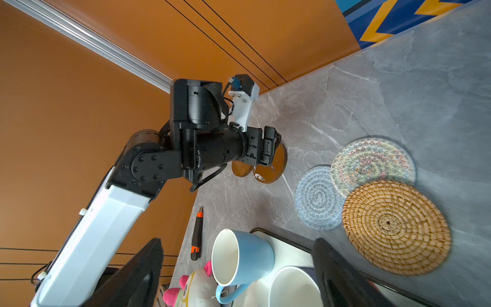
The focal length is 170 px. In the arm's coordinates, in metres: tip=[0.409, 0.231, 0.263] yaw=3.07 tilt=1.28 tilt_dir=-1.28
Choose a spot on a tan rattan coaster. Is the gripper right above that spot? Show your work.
Tan rattan coaster: pixel (396, 227)
Where the gripper would land: (381, 266)
Error right in the image ≈ 0.033 m
Error up in the image ≈ 0.037 m
Image right, in the arm's axes = (cos(yaw), sin(yaw)) = (cos(3.07), sin(3.07)) = (-0.997, 0.072)
Image up, in the arm's axes = (-sin(yaw), cos(yaw)) = (-0.072, -0.997)
Move = error right · image right + error up · image up = 0.033 · (-0.997, 0.072) + 0.037 · (-0.072, -0.997) = (-0.036, -0.035) m
Goal = tip + move = (0.409, 0.231) + (-0.036, -0.035) = (0.373, 0.196) m
Length of the move = √((-0.036)² + (-0.035)²) = 0.050 m
Lined up (within 0.02 m)? 0.050 ≥ 0.02, so no
